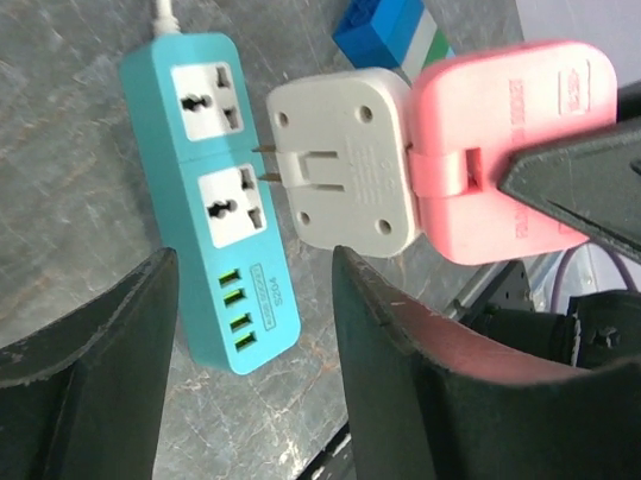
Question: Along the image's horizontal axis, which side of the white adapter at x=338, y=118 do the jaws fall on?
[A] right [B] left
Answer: B

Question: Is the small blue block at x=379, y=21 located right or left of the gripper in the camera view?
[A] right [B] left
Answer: A

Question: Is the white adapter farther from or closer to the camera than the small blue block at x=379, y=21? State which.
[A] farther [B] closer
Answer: B

